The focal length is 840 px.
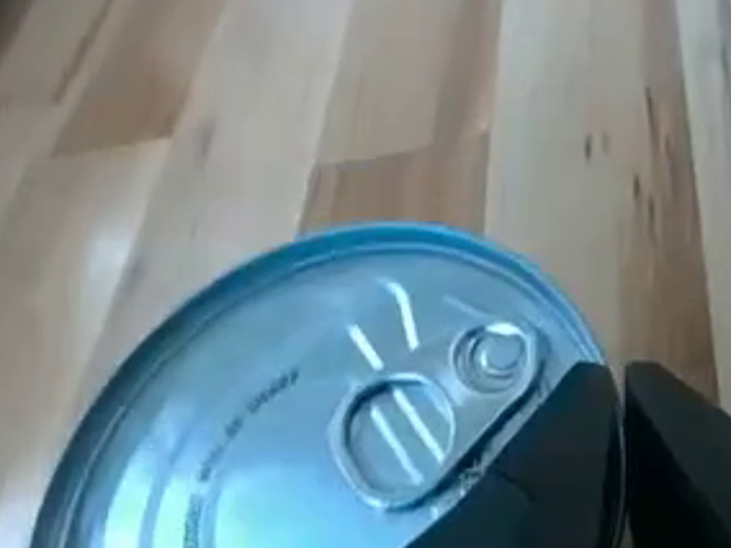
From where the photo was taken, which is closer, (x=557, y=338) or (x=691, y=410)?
(x=691, y=410)

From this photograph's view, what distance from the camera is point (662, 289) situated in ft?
0.484

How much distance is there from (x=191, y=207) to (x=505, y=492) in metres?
0.157

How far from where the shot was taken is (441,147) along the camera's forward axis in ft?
0.627

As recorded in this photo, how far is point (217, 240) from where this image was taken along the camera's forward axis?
20.2 centimetres

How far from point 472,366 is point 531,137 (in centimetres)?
7.8

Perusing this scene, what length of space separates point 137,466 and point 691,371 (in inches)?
3.51

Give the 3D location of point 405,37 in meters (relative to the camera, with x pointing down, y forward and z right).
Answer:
(-0.062, 0.220, 0.011)

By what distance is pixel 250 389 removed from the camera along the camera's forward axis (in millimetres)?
132

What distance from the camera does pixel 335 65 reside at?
0.224 m

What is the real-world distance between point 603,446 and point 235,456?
6.6 centimetres

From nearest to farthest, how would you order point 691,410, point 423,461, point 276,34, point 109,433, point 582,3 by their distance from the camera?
1. point 691,410
2. point 423,461
3. point 109,433
4. point 582,3
5. point 276,34

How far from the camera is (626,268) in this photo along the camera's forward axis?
0.503 feet

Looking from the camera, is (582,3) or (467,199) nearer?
(467,199)

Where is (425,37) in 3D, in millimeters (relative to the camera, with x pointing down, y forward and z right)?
(-61, 216, 16)

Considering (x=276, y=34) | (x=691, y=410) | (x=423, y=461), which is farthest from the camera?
(x=276, y=34)

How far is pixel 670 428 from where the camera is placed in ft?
0.261

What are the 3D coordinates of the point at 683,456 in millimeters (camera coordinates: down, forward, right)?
(17, 73, 29)

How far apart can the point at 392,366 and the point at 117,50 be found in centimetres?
18.1

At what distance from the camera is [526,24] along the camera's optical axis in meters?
0.204

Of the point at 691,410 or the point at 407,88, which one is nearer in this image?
the point at 691,410

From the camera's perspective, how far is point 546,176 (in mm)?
174

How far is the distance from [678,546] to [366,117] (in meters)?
0.151
